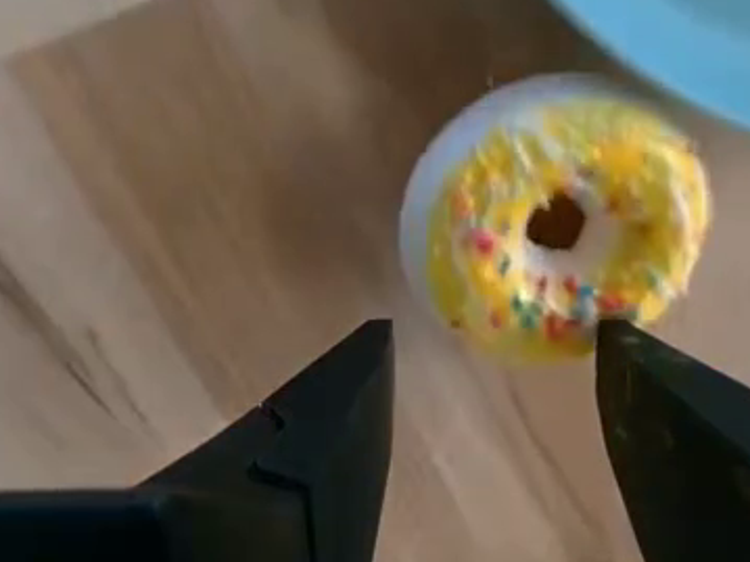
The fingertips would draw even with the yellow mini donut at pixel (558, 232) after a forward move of 0.6 centimetres.
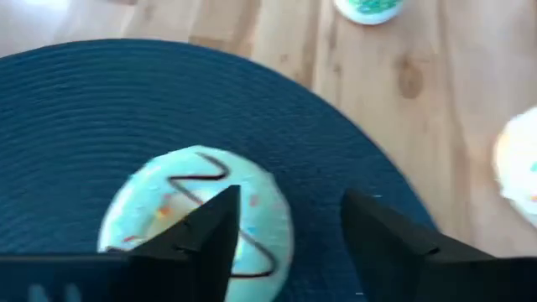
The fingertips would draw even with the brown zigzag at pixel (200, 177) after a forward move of 1.1 centimetres.
